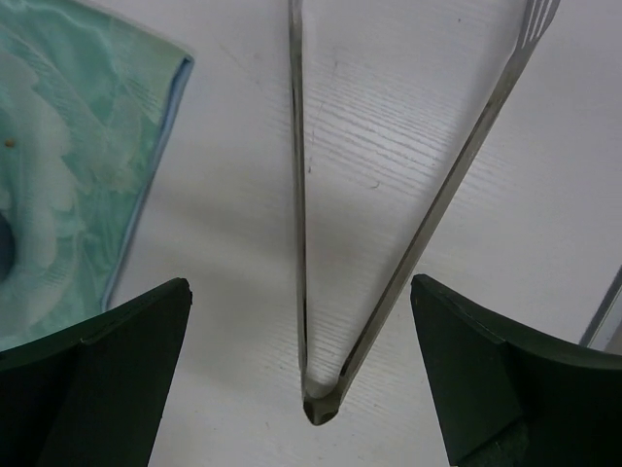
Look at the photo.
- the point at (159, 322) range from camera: 4.8in.
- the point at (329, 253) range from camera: 8.6in.
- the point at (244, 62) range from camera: 8.1in.
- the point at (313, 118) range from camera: 8.2in.
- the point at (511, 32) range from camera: 7.6in.
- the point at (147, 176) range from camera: 8.4in.
